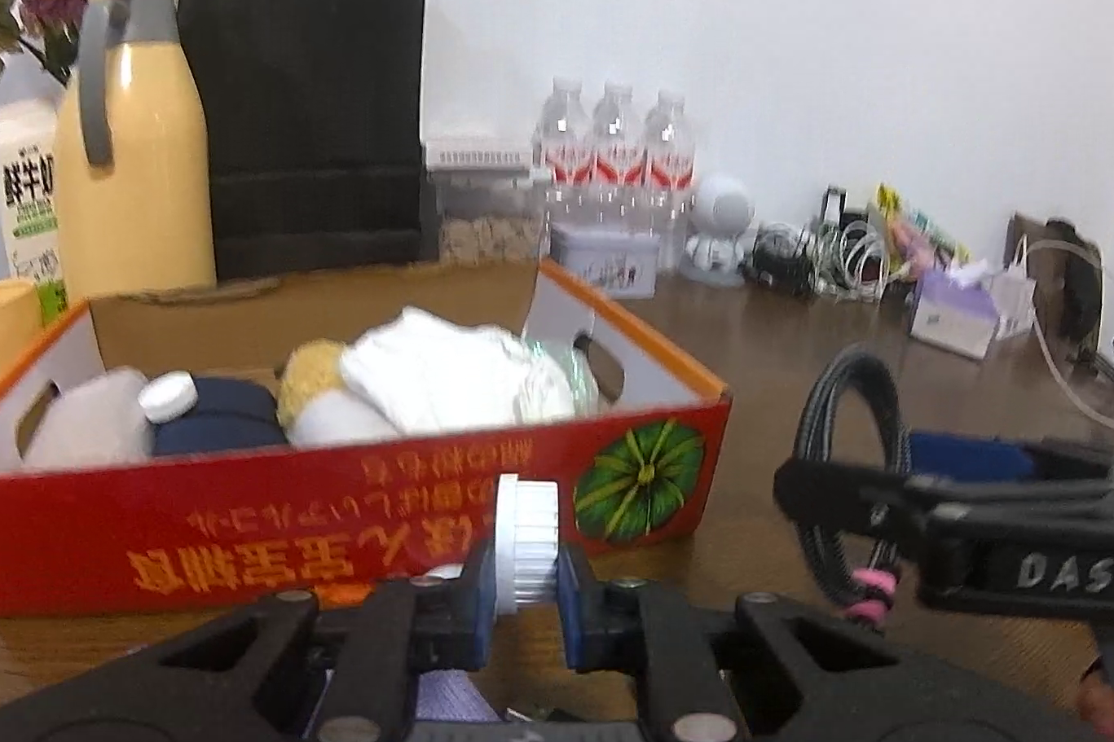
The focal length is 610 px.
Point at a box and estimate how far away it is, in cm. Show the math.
Position in the image: (620, 263)
Edges: (551, 256), (657, 268)
Apparent size = √((657 − 551)² + (268 − 256)²) = 107 px
Real size ≈ 11.2 cm
Distance from the camera = focal length × real size / apparent size = 610 × 11.2 / 107 = 63.9 cm
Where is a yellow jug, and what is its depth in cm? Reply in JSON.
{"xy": [131, 197], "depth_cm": 36.2}
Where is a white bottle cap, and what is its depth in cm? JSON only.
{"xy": [167, 395], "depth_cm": 25.6}
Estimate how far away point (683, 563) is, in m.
0.252
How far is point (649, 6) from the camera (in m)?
0.601
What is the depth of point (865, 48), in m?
0.664
